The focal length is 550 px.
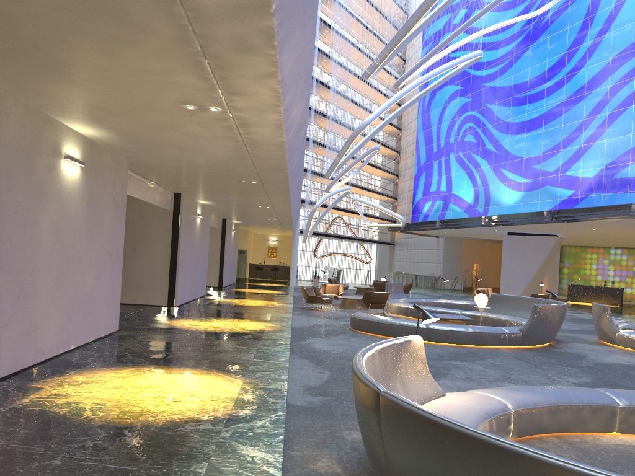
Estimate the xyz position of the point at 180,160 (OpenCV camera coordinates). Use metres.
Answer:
(-2.69, -1.88, 10.75)

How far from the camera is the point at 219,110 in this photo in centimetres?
673

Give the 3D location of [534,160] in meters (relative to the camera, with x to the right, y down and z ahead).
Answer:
(11.92, -5.32, 30.24)

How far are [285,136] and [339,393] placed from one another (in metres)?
3.76

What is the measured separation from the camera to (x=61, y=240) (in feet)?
26.7

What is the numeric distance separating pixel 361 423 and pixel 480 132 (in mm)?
34363

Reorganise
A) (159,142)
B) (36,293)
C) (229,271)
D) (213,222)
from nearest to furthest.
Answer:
(36,293), (159,142), (213,222), (229,271)

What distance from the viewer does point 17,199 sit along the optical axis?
22.4 feet

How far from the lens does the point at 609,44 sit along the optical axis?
25856mm

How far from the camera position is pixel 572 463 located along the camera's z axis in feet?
6.69

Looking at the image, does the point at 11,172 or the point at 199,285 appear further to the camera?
the point at 199,285

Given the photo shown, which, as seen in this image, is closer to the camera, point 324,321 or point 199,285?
point 324,321

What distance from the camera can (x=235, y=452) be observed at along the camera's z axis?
4703 mm

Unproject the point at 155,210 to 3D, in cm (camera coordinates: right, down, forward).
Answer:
(-485, -139, 1651)

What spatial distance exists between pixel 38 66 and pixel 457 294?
3231 centimetres

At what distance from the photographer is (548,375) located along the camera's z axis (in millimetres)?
9025

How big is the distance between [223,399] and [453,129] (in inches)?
1373

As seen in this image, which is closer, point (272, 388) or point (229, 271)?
point (272, 388)

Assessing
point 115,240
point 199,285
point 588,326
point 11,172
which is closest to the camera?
point 11,172

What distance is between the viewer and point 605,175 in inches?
1010

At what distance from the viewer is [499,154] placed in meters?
33.1

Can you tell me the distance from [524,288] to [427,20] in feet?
62.0

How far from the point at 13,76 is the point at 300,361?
5625 millimetres
